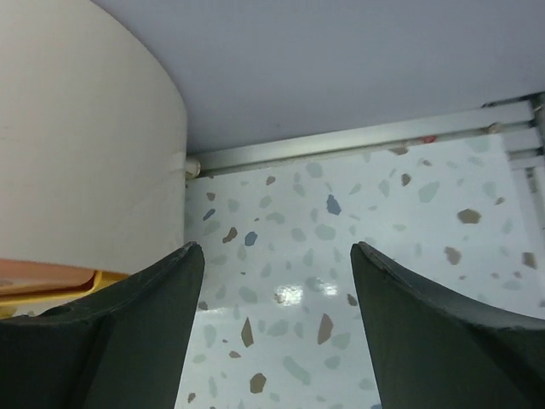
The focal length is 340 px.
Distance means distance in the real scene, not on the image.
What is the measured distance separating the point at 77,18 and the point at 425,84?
0.274 meters

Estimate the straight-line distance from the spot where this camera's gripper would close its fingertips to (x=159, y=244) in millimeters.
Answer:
116

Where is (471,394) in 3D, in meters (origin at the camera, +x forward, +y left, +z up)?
(0.063, -0.036, -0.035)

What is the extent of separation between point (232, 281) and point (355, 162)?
172 millimetres

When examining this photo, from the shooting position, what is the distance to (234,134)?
36.7 centimetres

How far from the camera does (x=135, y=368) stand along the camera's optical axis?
82 millimetres

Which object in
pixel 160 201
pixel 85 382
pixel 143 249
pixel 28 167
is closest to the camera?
pixel 85 382

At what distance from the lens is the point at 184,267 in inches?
4.79

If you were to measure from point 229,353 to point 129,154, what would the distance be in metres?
0.208

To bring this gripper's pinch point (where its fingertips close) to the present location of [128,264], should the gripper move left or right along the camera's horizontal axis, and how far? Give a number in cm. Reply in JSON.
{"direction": "left", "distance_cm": 8.7}

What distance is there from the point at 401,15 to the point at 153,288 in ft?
0.762

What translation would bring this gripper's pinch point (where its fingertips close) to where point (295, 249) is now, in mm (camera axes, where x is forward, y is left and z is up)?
(181, -18, -21)

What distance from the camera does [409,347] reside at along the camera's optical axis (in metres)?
0.086

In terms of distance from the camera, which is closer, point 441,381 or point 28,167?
point 441,381

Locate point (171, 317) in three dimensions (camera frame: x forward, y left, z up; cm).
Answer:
(10.8, 3.5, -3.5)

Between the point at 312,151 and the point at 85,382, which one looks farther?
the point at 312,151

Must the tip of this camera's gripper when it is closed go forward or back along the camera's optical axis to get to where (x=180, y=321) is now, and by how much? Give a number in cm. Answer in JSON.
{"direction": "back", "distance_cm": 3.2}

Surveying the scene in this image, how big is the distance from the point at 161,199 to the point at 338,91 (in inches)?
7.18

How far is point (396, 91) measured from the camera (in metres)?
0.310

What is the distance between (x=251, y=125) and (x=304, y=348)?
0.226m

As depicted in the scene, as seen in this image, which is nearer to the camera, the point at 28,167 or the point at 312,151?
the point at 28,167

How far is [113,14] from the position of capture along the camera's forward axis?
212 millimetres

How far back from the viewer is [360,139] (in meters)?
0.352

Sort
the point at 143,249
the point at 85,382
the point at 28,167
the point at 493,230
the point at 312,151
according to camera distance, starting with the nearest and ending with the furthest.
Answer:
the point at 85,382 → the point at 28,167 → the point at 143,249 → the point at 493,230 → the point at 312,151

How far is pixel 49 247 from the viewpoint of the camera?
0.506ft

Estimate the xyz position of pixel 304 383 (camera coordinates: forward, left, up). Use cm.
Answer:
(30.1, -2.3, -15.7)

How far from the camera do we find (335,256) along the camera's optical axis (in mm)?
320
